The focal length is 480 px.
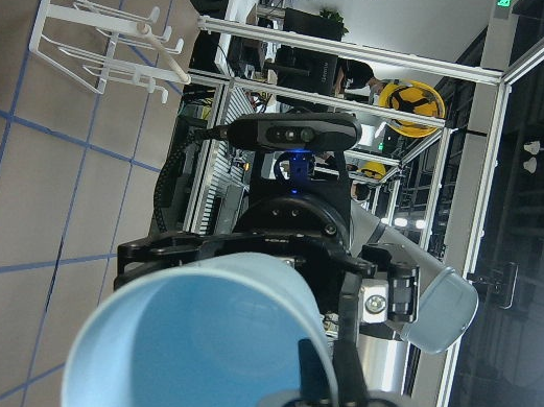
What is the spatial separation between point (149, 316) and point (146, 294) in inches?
0.62

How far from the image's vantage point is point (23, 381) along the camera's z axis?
0.94 meters

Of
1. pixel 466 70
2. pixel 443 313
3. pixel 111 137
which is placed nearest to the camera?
pixel 443 313

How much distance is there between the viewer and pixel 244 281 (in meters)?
0.16

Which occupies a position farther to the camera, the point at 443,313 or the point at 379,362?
the point at 379,362

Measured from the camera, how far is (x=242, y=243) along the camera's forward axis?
0.27 metres

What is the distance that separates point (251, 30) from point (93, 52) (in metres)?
0.66

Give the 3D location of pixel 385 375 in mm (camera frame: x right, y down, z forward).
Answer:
(127, 192, 540)

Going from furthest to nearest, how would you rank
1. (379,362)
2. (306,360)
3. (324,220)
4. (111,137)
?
(111,137), (379,362), (324,220), (306,360)

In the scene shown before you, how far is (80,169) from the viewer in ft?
3.20

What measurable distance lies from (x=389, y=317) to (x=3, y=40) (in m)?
0.69

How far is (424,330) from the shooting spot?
40.4cm

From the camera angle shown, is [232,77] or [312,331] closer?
[312,331]

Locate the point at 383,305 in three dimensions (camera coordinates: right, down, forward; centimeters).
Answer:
(4.9, 4.5, 21.3)

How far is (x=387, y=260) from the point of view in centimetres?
25.1

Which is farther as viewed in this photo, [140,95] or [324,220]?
[140,95]

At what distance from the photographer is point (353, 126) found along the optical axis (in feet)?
1.02

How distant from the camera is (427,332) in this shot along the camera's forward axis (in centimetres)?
40.4

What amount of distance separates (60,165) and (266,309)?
790mm

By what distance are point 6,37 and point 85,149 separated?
0.31 metres

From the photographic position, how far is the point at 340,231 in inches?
11.68

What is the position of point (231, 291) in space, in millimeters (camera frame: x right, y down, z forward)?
(-18, 40, 218)

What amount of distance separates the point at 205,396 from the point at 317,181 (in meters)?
0.17
